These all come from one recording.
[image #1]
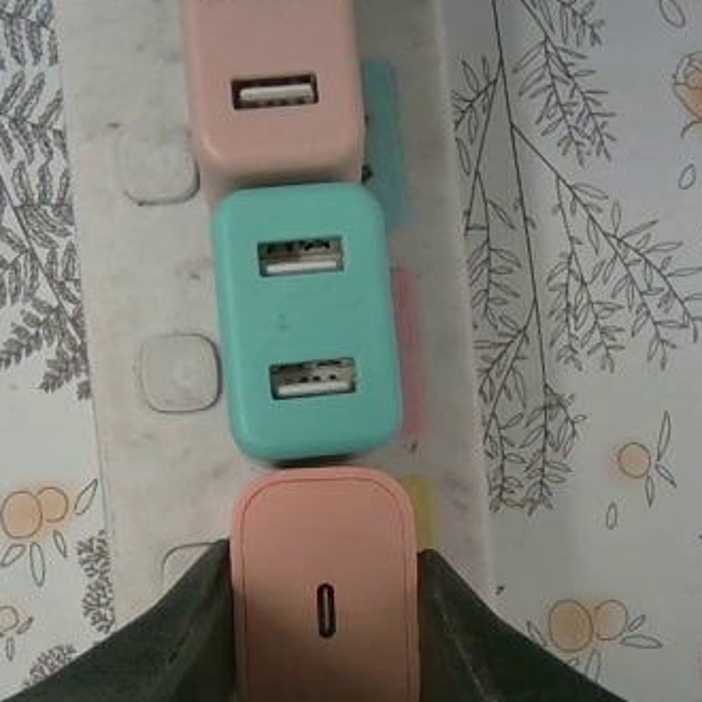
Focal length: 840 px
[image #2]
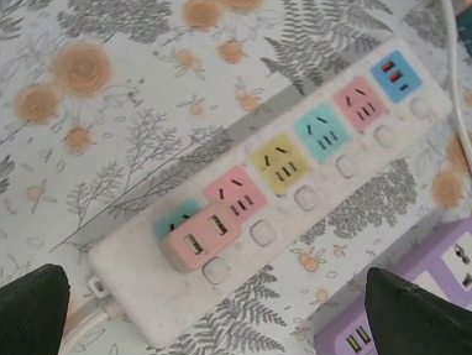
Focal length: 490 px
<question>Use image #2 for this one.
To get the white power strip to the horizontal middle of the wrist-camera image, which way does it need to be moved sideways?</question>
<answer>left</answer>
